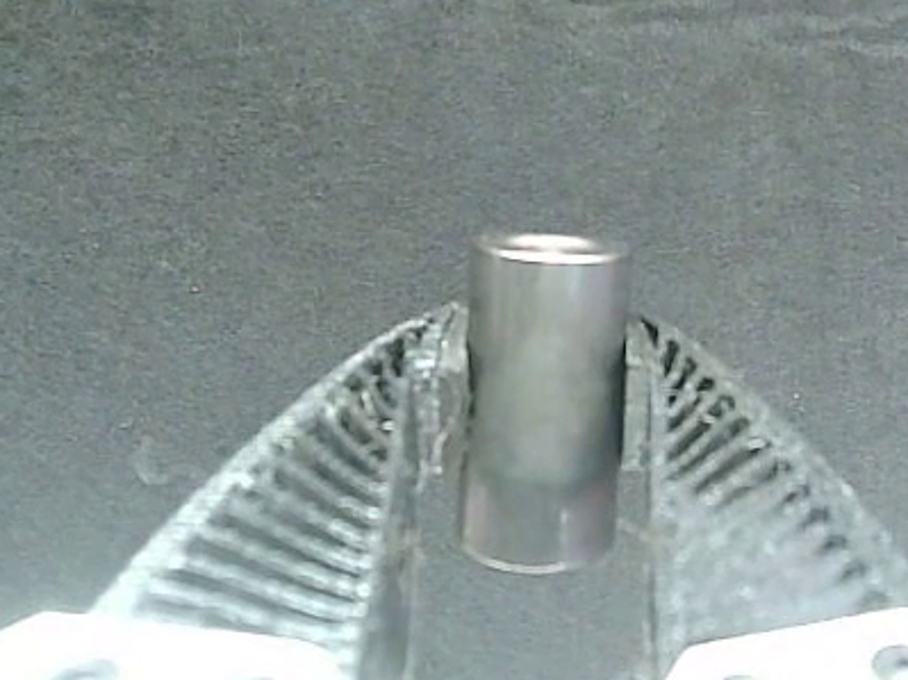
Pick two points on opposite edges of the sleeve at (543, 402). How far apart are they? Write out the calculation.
True span ≈ 1.9 cm
Opposite edges: (471, 400), (624, 406)
Span in the image = √((624 - 471)² + (406 - 400)²) = 153 px
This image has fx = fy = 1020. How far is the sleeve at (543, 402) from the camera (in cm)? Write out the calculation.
Depth = focal length × true span / span in the image = 1020 × 1.9 / 153 = 12.7 cm
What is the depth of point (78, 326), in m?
0.27
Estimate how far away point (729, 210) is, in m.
0.28
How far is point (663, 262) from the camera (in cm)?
28.1
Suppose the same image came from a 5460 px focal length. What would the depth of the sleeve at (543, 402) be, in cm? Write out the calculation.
Depth = focal length × true span / span in the image = 5460 × 1.9 / 153 = 67.8 cm
